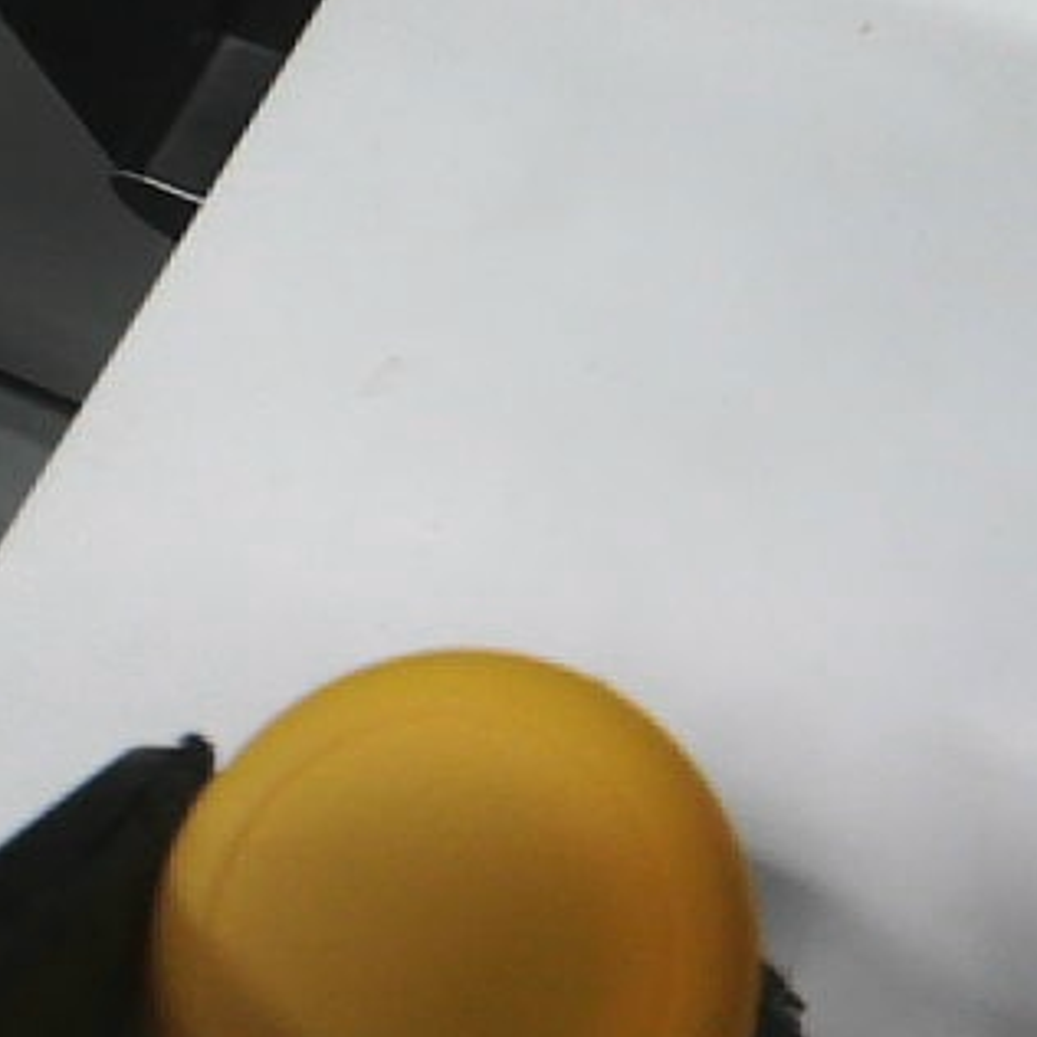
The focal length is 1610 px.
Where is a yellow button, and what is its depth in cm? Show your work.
Pixel: (454, 946)
Opposite edges: (155, 971), (756, 971)
Apparent size = 756 - 155 = 601 px
True size: about 3.7 cm
Depth = focal length * true size / apparent size = 1610 * 3.7 / 601 = 9.9 cm
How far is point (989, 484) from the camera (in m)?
0.185
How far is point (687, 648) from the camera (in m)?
0.181
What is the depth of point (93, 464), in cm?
19.4
